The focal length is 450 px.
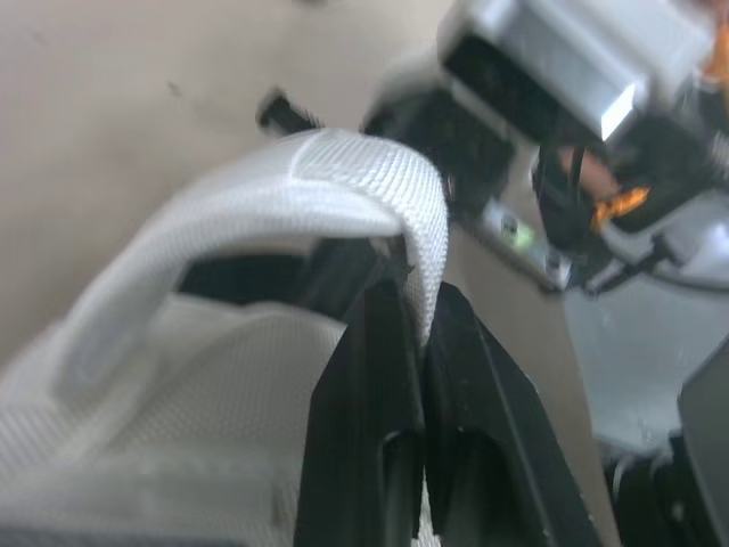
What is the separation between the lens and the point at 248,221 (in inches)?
2.50

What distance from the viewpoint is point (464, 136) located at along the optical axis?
13.2 centimetres

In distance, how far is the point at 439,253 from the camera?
0.073 metres

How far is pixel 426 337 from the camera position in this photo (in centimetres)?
7.0

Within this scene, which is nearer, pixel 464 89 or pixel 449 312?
pixel 449 312

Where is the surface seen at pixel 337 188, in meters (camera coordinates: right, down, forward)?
(-0.004, -0.012, 0.065)

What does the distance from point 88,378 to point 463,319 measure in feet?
0.207

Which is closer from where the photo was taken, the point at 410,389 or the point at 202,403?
the point at 410,389

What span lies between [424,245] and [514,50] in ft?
0.171

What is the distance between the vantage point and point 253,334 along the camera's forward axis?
4.07 inches

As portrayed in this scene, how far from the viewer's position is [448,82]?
0.421 feet

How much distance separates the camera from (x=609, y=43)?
91mm

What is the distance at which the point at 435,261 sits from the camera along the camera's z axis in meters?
0.073

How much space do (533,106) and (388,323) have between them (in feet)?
0.230

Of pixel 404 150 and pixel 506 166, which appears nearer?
pixel 404 150

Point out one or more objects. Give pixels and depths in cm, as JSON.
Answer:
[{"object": "strap", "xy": [341, 171], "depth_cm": 6.7}]

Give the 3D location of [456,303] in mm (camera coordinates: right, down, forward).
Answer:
(15, 5, 74)

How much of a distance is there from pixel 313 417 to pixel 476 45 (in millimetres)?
85
